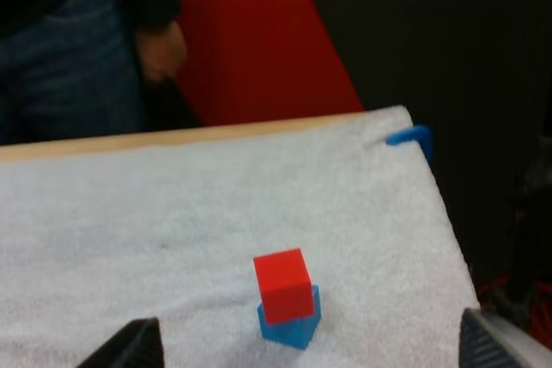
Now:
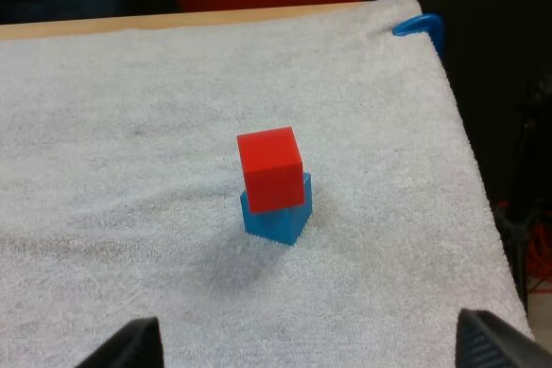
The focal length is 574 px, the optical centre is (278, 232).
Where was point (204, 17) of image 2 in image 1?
[218, 133]
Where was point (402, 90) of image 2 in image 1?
[397, 198]
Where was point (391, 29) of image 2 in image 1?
[385, 140]
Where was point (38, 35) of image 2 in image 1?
[70, 154]
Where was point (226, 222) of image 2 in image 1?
[244, 330]
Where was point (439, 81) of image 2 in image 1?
[430, 188]
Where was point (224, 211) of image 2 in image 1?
[242, 319]
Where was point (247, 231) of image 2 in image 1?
[263, 337]
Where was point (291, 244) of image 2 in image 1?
[303, 349]
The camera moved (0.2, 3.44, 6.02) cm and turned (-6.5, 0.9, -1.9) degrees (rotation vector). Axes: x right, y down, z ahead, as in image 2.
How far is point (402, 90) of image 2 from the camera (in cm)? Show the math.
Same point in image 1: (397, 198)
Lens distortion: small
With the camera's turn undone = (397, 198) rotated by (6.5, -0.9, 1.9) degrees = (391, 136)
Disparity in y = 136 - 90 = 46 px
Pixels from centre = 136 - 232 = -96 px
Depth = (focal length * move down - pixels from centre * move ahead) / disparity = (574 * 3.44 - (-96) * 6.02) / 46 = (1974.56 - (-577.92)) / 46 = 2552.48 / 46 = 55.5 cm
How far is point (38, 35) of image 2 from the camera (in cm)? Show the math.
Same point in image 1: (70, 154)
Lens distortion: small
With the camera's turn undone = (70, 154) rotated by (6.5, -0.9, 1.9) degrees = (59, 78)
Disparity in y = 78 - 35 = 43 px
Pixels from centre = 78 - 232 = -154 px
Depth = (focal length * move down - pixels from centre * move ahead) / disparity = (574 * 3.44 - (-154) * 6.02) / 43 = (1974.56 - (-927.08)) / 43 = 2901.64 / 43 = 67.5 cm
